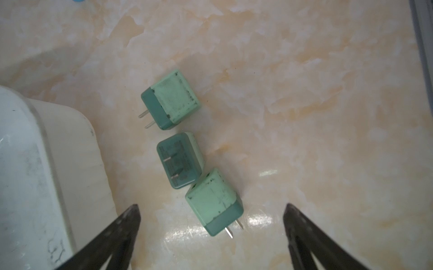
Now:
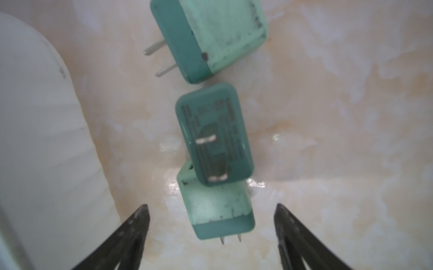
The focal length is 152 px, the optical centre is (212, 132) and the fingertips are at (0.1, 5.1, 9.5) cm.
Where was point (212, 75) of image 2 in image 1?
[175, 124]
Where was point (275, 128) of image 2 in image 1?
[221, 150]
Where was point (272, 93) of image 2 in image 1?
[214, 129]
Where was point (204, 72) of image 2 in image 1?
[169, 123]
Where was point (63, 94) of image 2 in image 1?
[91, 145]
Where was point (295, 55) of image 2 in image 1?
[222, 107]
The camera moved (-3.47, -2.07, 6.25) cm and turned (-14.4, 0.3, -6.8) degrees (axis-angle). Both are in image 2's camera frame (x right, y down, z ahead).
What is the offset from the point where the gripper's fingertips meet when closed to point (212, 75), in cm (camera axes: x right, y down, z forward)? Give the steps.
Same point in image 1: (175, 124)
Lens distortion: small
Without the rotation = (175, 124) rotated by (14.4, -0.3, 6.8) degrees = (176, 80)
Disparity in x = 176 - 212 = -36 px
Pixels from centre = 176 - 212 = -36 px
Depth = (focal length · move right - pixels from centre · move ahead) / disparity = (152 · (-3.47) - (-36) · 6.25) / (-36) = (-527.44 - (-225)) / (-36) = -302.44 / (-36) = 8.4 cm
Right of the camera ≈ 0.0 cm
Down from the camera ≈ -2.9 cm
From the fingertips = (right, down, depth) - fingertips = (0.0, -2.9, 8.4) - (0.1, 5.1, 9.5) = (-0.1, -8.0, -1.1) cm
If I closed now, would that point be between the fingertips? no
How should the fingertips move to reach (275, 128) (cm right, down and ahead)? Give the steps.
Same point in image 1: (221, 150)
Lens distortion: small
Without the rotation = (221, 150) rotated by (14.4, -0.3, 6.8) degrees = (220, 113)
Disparity in x = 220 - 275 = -55 px
Pixels from centre = 220 - 212 = 8 px
Depth = (focal length · move right - pixels from centre · move ahead) / disparity = (152 · (-3.47) - 8 · 6.25) / (-55) = (-527.44 - 50) / (-55) = -577.44 / (-55) = 10.5 cm
Right of the camera = (x - centre x) · depth / focal length = (275 - 212) · 10.5 / 152 = 4.4 cm
Down from the camera = (y - centre y) · depth / focal length = (128 - 132) · 10.5 / 152 = -0.3 cm
From the fingertips = (right, down, depth) - fingertips = (4.4, -0.3, 10.5) - (0.1, 5.1, 9.5) = (4.3, -5.4, 1.0) cm
If I closed now, would that point be between the fingertips? no
